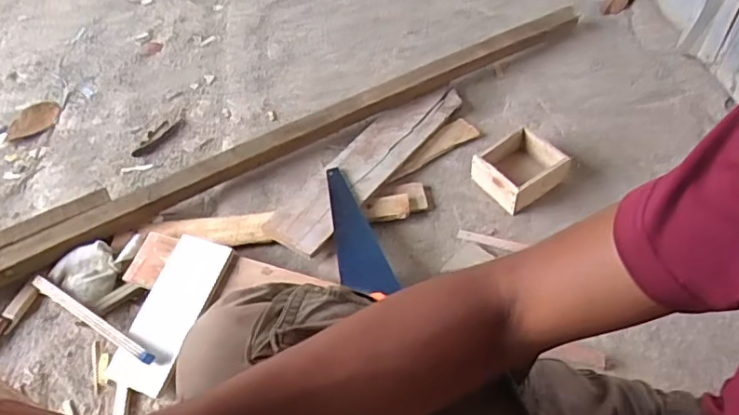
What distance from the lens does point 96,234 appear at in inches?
40.81

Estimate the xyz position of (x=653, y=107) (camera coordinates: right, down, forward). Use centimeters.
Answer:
(60.7, -21.3, 119.2)

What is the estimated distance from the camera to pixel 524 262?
0.364m

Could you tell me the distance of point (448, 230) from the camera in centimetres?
103.3

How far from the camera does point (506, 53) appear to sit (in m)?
1.270

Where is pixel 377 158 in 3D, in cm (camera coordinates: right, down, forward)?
(1.6, -9.7, 111.0)

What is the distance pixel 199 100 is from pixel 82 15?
55.0cm

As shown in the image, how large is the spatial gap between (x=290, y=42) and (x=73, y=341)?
857 mm

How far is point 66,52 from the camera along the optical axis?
4.802 feet

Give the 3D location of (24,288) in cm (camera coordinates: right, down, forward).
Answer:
(-61.6, 14.5, 99.8)

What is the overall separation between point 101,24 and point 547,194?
4.160ft

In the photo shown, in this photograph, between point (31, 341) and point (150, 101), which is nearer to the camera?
point (31, 341)

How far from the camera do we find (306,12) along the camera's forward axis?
1.500 meters

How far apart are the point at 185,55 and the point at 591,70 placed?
99.8cm

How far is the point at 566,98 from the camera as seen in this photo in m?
1.237

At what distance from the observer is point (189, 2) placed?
5.118ft

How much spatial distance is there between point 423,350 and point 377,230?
68.3 cm

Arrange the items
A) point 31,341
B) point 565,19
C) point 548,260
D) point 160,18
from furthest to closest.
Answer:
point 160,18, point 565,19, point 31,341, point 548,260

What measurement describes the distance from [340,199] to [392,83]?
0.311 meters

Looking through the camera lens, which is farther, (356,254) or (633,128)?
(633,128)

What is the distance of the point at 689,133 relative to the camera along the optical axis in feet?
3.705

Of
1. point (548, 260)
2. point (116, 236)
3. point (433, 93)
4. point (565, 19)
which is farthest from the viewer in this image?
point (565, 19)

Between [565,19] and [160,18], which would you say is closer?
[565,19]
